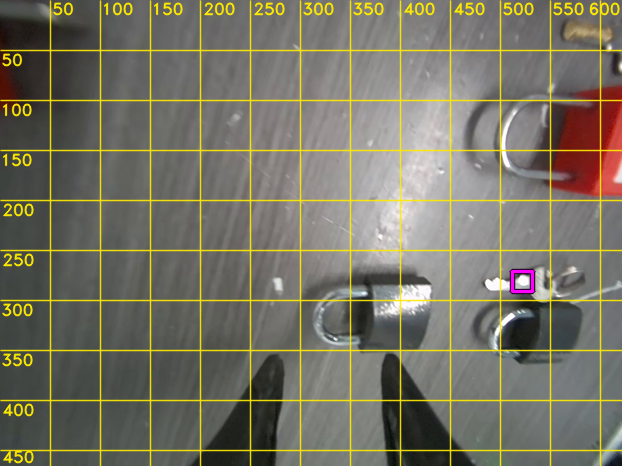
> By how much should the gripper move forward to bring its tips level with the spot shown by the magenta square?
0.044m
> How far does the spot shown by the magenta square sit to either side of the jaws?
0.099m right
